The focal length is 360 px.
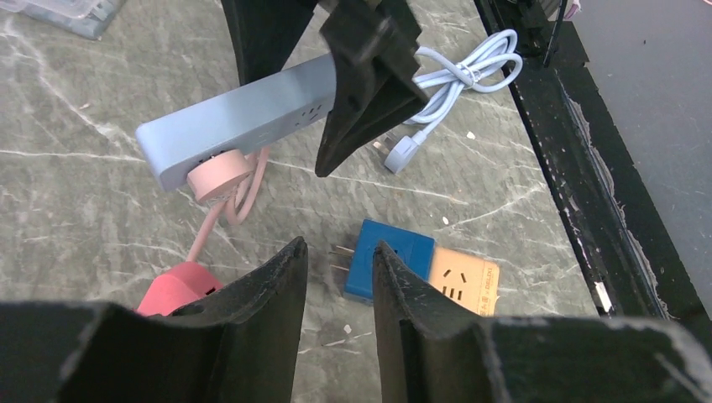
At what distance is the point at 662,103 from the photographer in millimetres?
470

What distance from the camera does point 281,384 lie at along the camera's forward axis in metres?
0.10

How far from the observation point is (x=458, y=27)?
1.472ft

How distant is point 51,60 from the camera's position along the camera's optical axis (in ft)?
1.11

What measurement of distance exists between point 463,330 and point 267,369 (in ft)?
0.19

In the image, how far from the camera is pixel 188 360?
0.05 m

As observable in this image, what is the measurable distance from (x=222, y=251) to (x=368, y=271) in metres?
0.13

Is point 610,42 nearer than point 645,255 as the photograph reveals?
No

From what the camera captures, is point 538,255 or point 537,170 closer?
point 538,255

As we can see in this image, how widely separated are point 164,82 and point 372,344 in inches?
12.52

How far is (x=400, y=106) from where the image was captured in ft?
0.66

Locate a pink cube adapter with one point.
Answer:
(172, 290)

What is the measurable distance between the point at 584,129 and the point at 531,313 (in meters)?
0.23

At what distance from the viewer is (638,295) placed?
1.247ft

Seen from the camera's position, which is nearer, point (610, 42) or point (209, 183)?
point (209, 183)

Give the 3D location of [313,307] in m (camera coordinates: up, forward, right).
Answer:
(-0.091, 0.317, -0.036)

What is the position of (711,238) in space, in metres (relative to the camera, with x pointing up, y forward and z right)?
(-0.040, 0.418, 0.415)

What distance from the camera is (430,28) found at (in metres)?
0.44
